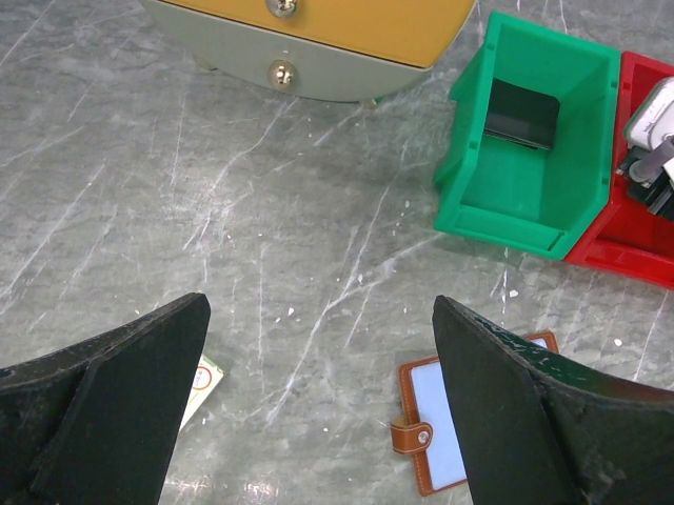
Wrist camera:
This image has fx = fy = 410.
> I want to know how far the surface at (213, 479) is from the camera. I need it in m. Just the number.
0.325
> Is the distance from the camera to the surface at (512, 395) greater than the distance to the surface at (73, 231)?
no
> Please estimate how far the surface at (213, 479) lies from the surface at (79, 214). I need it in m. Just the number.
0.246
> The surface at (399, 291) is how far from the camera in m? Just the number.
0.369
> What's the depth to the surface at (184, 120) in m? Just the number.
0.373
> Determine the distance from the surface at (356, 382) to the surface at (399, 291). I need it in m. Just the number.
0.087
